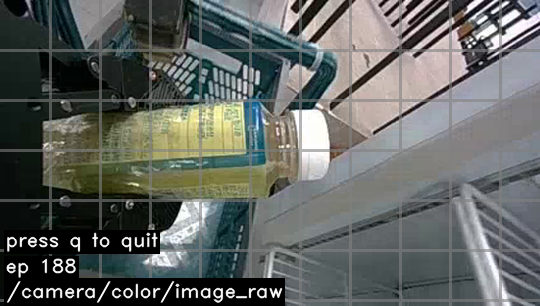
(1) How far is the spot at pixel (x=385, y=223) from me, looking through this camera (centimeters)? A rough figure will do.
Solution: about 34 centimetres
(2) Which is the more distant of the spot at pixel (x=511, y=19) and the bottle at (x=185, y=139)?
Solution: the spot at pixel (x=511, y=19)
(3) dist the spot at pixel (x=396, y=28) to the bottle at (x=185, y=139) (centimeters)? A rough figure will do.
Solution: about 304 centimetres
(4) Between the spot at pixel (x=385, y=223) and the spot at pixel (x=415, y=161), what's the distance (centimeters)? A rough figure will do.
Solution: about 13 centimetres
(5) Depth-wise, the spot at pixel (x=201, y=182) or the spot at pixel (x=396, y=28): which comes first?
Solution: the spot at pixel (x=201, y=182)
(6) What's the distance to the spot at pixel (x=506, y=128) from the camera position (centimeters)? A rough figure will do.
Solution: about 21 centimetres
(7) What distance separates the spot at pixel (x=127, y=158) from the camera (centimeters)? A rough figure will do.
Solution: about 13 centimetres
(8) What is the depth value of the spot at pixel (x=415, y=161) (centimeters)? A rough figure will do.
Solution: about 25 centimetres
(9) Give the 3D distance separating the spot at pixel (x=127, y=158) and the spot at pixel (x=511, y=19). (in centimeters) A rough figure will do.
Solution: about 555 centimetres
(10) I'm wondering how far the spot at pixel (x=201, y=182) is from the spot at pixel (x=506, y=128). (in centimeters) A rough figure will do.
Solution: about 22 centimetres
